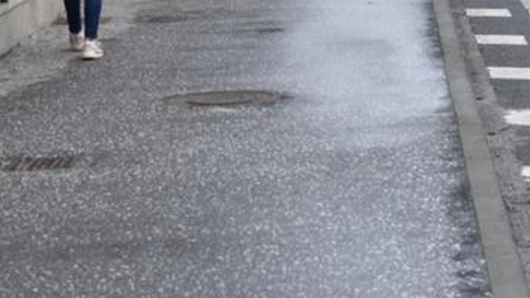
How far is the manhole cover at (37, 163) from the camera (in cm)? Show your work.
Edge pixels: (6, 165), (77, 161)
Actual size ≈ 32.9 cm
Apparent size = sqrt((77 - 6)^2 + (165 - 161)^2) = 71 px
Focal length ≈ 1660 px
Distance from the camera = focal length * actual size / apparent size = 1660 * 32.9 / 71 = 769.2 cm
